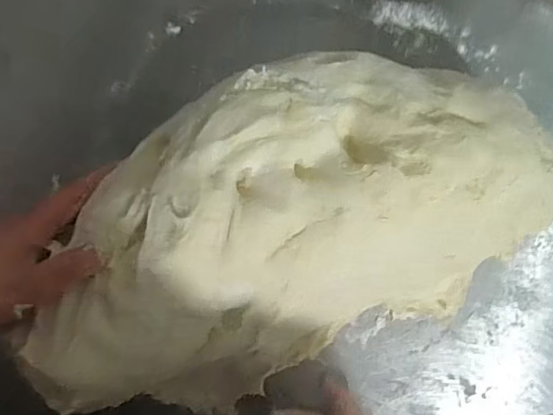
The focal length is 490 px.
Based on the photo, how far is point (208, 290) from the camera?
0.919ft

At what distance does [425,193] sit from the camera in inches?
10.91

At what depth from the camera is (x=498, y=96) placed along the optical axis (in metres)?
0.289

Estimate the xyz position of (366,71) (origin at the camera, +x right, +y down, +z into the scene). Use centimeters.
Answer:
(5.7, -8.5, 29.9)

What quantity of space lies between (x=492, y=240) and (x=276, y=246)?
0.489 feet

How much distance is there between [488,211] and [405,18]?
0.193 m

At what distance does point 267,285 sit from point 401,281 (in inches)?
3.89

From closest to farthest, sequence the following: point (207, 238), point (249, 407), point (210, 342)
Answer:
point (207, 238) < point (210, 342) < point (249, 407)

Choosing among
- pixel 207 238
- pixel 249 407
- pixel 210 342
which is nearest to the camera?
pixel 207 238

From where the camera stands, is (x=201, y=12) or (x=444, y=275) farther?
(x=201, y=12)

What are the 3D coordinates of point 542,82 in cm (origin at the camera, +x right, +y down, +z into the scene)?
(22.7, -10.8, 38.3)

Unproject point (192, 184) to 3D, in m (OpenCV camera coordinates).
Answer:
(-0.042, -0.012, 0.272)

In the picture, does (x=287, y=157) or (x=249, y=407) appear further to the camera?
(x=249, y=407)

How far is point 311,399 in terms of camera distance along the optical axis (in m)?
0.385

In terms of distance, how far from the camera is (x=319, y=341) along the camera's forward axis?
0.330 meters

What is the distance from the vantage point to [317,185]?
0.927 ft

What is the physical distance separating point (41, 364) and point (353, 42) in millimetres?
312

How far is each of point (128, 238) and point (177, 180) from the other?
0.152ft

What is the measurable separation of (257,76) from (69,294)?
0.540ft

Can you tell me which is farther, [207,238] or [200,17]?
[200,17]

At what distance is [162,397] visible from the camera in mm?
382

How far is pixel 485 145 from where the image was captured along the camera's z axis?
0.891ft

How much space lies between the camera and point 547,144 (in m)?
0.295
